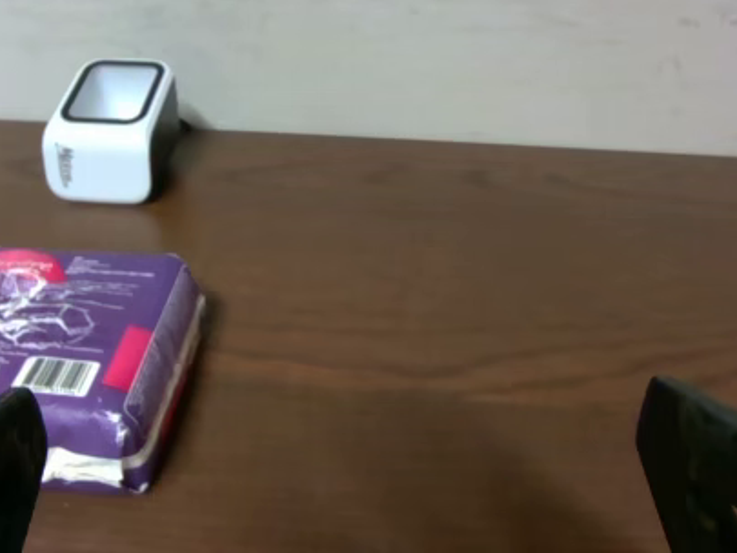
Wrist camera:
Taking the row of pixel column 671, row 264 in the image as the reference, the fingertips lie below it.
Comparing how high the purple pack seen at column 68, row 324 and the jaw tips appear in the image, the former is higher.
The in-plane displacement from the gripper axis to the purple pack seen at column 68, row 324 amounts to 12.1 cm to the left and 8.2 cm down.
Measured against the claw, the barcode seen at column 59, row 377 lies left.
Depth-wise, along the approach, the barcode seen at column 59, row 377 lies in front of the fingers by 12.1 cm.
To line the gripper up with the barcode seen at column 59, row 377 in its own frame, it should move 11.3 cm to the left and 8.7 cm down.
